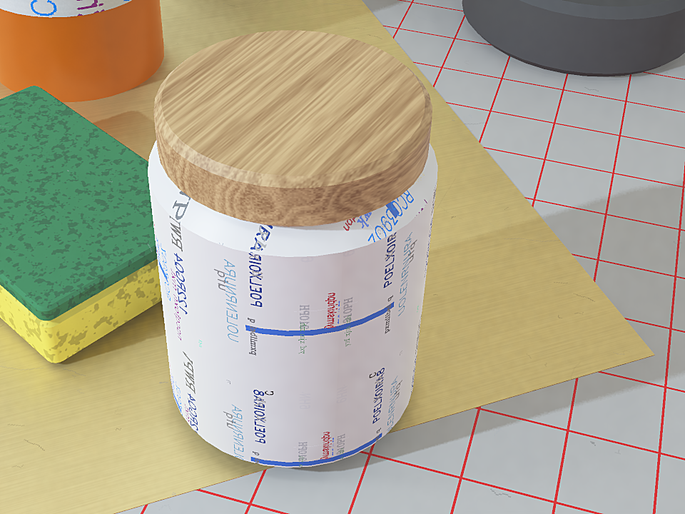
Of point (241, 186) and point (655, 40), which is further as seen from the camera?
point (655, 40)

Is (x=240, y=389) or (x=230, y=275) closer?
(x=230, y=275)

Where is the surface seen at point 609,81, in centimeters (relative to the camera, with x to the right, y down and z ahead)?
(12.0, -7.9, 47.2)

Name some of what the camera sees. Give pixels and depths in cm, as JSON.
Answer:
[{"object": "jar", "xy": [292, 241], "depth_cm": 24.6}]

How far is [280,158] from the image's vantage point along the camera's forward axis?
24.1 centimetres

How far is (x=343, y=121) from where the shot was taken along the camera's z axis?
0.25m

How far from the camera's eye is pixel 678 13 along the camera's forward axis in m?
0.46

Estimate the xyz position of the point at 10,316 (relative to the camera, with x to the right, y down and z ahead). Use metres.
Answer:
(-0.107, 0.019, 0.338)

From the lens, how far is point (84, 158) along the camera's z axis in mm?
373

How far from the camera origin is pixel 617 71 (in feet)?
1.54

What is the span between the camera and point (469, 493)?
0.30m

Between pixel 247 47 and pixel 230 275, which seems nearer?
pixel 230 275

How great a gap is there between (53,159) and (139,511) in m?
0.14

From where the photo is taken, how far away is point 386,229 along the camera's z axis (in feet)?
0.83

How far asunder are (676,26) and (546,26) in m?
0.06

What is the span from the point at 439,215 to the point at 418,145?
5.79 inches

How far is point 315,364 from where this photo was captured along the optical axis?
272 millimetres

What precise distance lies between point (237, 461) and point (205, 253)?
0.267 ft
